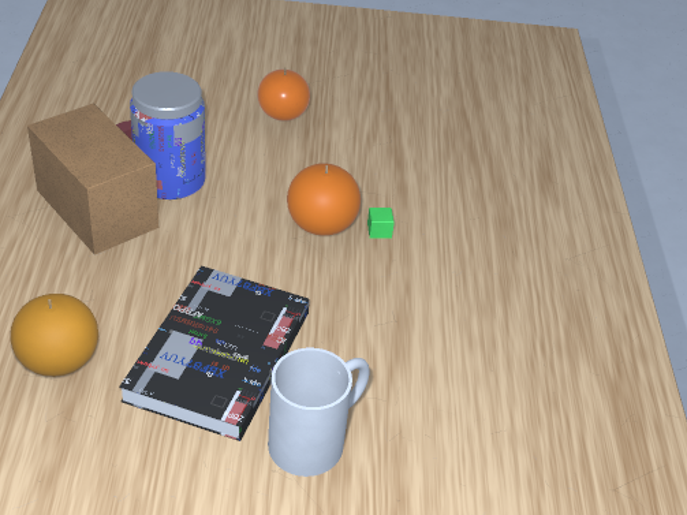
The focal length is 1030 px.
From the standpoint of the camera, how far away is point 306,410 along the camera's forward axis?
2.882ft

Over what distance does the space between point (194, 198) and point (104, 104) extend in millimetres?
220

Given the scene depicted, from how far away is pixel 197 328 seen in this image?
1035 millimetres

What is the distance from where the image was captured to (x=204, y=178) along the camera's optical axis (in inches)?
48.17

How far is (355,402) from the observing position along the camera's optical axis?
1.011 meters

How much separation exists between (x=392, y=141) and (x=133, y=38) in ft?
1.344

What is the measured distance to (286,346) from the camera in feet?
3.398

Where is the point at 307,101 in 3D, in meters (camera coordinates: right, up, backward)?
(-0.046, 0.200, -1.323)

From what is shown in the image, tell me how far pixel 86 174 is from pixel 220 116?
290 mm

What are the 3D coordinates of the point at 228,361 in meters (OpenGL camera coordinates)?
(-0.112, -0.101, -1.007)

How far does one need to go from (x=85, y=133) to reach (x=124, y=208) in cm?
9.6

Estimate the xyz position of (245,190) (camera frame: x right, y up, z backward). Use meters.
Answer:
(-0.117, 0.080, -1.233)

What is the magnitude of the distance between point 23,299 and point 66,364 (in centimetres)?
13.8

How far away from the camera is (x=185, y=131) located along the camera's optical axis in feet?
3.751

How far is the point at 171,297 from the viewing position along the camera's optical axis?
3.594ft

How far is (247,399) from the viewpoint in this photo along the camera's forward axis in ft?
3.198

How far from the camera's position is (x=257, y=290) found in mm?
1081
